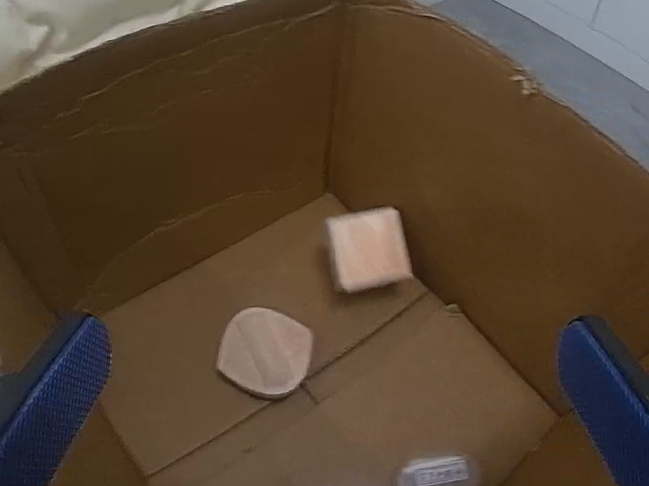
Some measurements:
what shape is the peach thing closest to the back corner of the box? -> roughly square
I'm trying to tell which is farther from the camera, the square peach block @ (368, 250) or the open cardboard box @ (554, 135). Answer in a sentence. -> Comparing how far the square peach block @ (368, 250) and the open cardboard box @ (554, 135) are from the camera, the farther is the square peach block.
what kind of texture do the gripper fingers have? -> a fine mesh-like texture
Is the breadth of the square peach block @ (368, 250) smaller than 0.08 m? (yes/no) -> yes
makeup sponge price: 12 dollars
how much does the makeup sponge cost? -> 12 dollars
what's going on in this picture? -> a gripper with two blue fingers is over an open cardboard box that has a few small items in it, including two peach-coloured ones.
